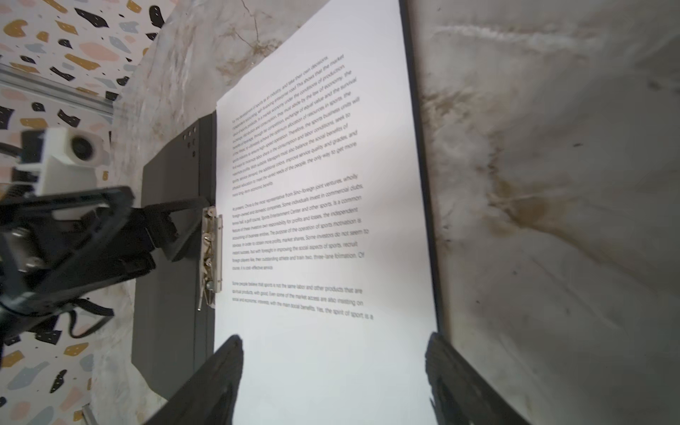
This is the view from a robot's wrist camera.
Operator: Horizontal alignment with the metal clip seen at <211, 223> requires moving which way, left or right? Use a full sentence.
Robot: To bring the tool in line with the metal clip seen at <211, 223>, nudge it left.
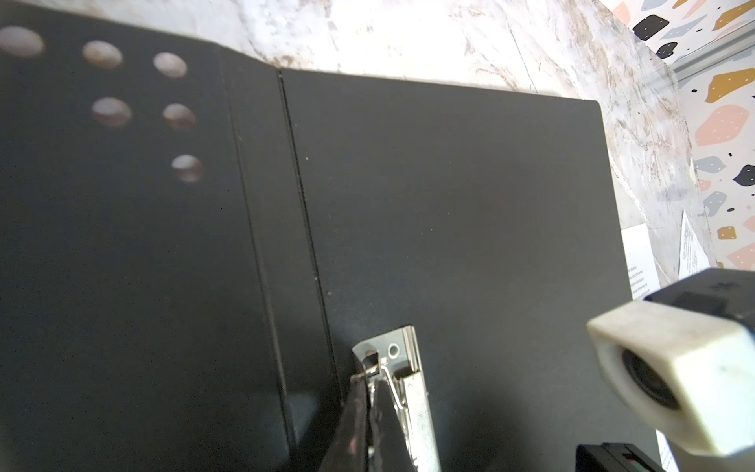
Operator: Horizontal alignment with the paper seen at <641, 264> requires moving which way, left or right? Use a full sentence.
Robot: To bring the tool in line with the paper seen at <641, 264>, nudge it right.
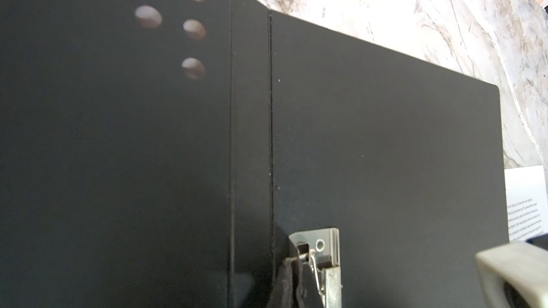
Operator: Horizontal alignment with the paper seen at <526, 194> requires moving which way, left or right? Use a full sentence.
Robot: To bring the tool in line with the paper seen at <526, 194>, nudge it right.
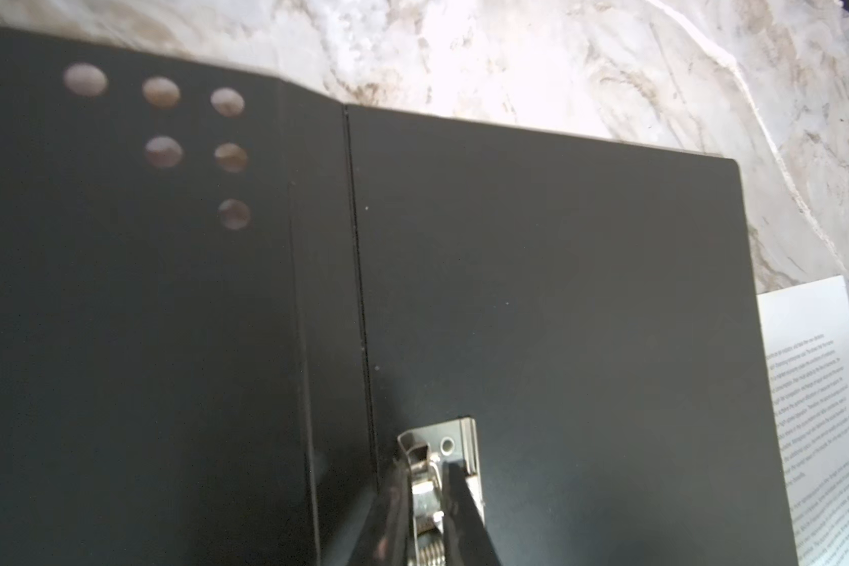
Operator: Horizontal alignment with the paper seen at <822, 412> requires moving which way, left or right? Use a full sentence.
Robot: To bring the tool in line with the paper seen at <822, 412>, nudge it right.
